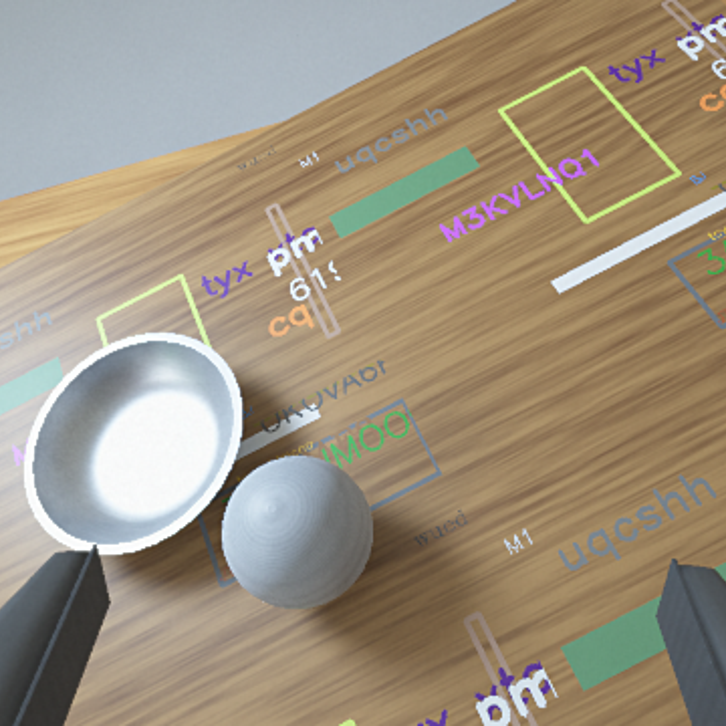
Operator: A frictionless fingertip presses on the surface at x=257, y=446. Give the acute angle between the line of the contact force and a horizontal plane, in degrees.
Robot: 90 deg.
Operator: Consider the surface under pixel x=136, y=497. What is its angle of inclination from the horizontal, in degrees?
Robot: 0 deg.
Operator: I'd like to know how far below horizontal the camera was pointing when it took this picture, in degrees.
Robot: 59 deg.
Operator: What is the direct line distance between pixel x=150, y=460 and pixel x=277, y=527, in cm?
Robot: 8 centimetres.
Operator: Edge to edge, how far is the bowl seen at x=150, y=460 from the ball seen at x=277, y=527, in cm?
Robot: 1 centimetre.
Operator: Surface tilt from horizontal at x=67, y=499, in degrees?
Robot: 47 deg.
